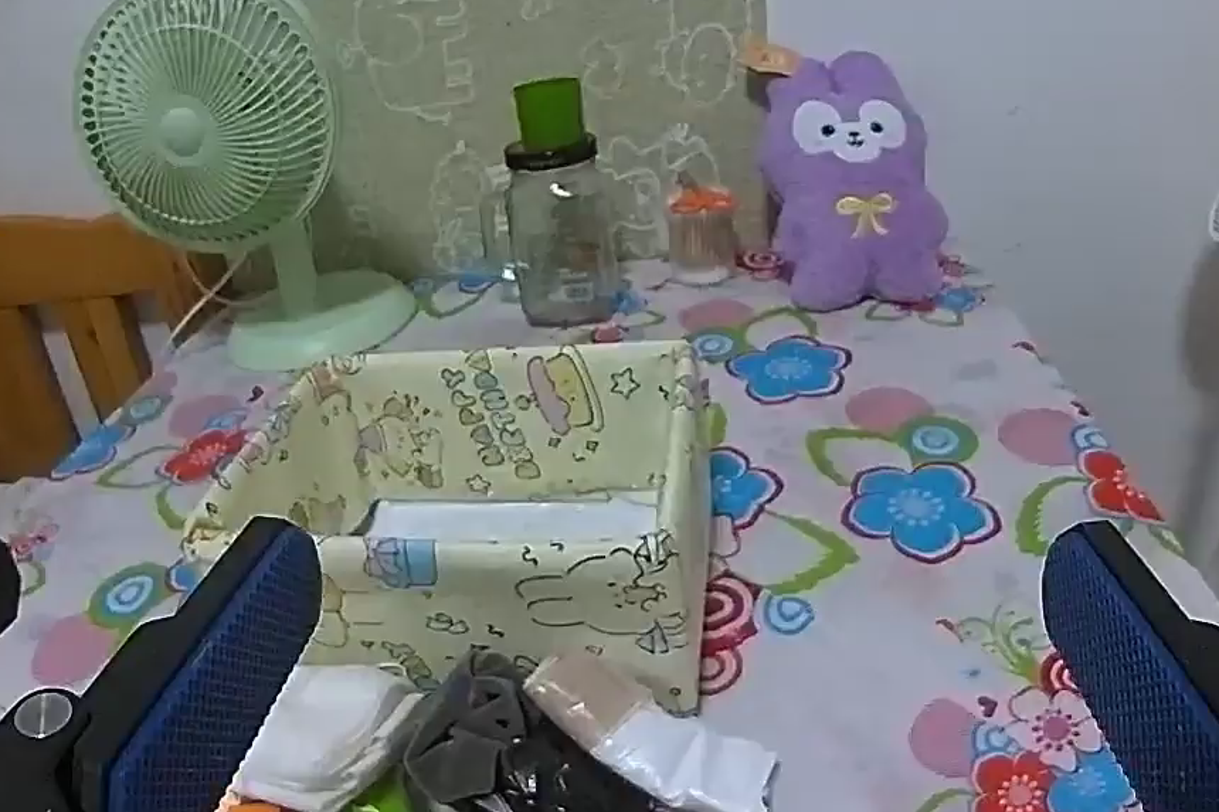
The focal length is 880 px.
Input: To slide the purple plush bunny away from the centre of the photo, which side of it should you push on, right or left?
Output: Left
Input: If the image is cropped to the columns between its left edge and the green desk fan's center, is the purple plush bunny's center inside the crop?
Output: No
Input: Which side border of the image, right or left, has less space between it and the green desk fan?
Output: Left
